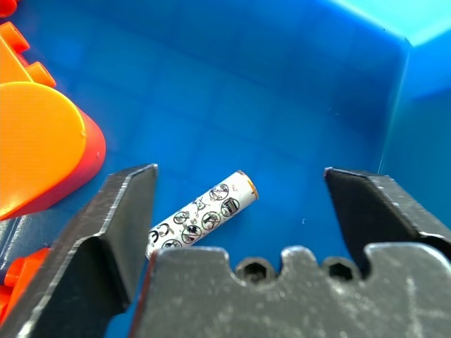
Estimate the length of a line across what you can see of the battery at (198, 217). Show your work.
Actual span: about 1.6 cm
Edges: (189, 203), (209, 233)
Span in pixels = sqrt((209 - 189)^2 + (233 - 203)^2) = 36 px
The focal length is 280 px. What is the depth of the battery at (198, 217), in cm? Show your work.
Depth = focal length * actual span / span in pixels = 280 * 1.6 / 36 = 12.4 cm
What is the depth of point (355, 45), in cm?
15.9
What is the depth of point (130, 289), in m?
0.070
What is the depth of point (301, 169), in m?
0.148
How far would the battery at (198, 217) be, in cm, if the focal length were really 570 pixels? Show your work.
Depth = focal length * actual span / span in pixels = 570 * 1.6 / 36 = 25.3 cm
